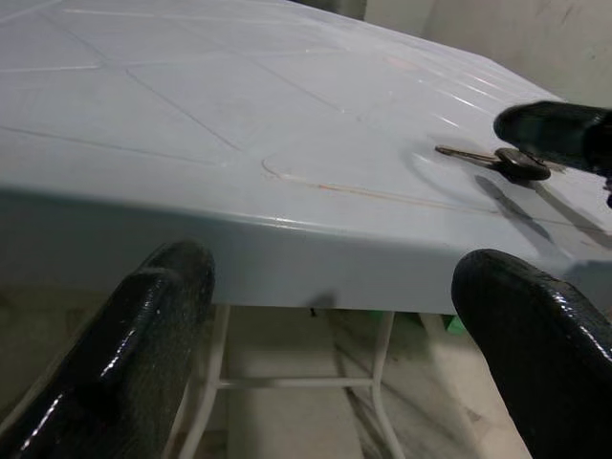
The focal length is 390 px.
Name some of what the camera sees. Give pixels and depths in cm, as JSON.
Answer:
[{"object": "keys", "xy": [497, 160], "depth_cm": 24.6}]

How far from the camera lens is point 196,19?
1.197 ft

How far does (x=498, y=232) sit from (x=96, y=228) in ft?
0.528

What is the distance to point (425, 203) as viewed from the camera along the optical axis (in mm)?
174

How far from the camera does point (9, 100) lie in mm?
151

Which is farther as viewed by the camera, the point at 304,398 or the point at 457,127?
the point at 304,398

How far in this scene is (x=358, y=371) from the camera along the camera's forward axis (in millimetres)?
947

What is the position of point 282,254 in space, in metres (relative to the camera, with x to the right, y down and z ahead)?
(-0.010, 0.009, 0.136)

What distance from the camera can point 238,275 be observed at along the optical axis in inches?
5.39

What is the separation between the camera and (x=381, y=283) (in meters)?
0.150

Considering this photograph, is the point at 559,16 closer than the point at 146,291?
No

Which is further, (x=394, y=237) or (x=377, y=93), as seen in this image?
(x=377, y=93)

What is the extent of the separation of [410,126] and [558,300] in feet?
0.683

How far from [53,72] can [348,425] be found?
861mm

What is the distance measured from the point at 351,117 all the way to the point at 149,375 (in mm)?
208

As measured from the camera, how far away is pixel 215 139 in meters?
0.167

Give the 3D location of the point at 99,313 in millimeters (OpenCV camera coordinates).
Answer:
(-36, 14, 66)

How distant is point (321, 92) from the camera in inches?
10.58
